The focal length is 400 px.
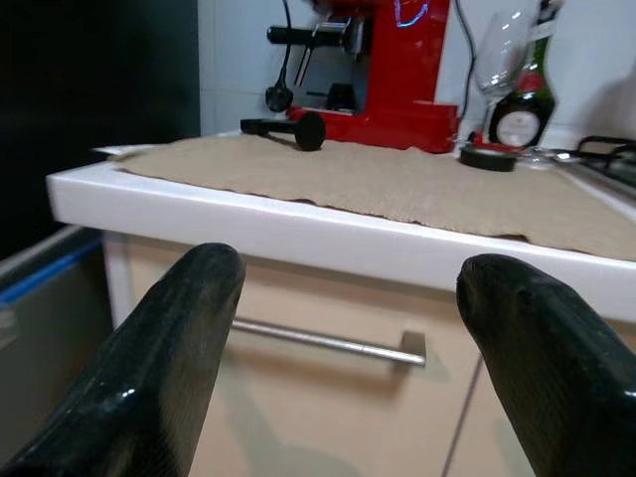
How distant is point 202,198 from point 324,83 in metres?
0.579

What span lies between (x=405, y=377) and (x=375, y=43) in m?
0.456

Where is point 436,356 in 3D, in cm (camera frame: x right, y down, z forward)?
(8.5, 8.8, 29.0)

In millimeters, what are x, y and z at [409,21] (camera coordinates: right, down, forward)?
(124, -290, 545)

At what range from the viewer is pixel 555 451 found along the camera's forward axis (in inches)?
2.60

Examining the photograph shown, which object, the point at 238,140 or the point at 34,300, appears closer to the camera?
the point at 34,300

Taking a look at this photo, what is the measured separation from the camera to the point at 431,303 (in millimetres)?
274

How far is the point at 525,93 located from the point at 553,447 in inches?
26.73

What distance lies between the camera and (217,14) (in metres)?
0.796

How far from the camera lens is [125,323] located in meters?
0.067

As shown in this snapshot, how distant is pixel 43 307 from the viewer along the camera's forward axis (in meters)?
0.323

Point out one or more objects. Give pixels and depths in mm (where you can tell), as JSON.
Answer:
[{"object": "dark bottle", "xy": [519, 108], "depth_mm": 632}, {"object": "wine glass", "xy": [496, 56]}]

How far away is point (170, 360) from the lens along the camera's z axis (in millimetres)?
61

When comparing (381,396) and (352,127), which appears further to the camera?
(352,127)

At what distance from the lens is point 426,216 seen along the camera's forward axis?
0.926ft

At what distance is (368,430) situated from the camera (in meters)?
0.330

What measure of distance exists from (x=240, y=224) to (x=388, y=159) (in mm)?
274

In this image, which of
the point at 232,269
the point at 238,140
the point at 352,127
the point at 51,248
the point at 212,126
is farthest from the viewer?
the point at 212,126
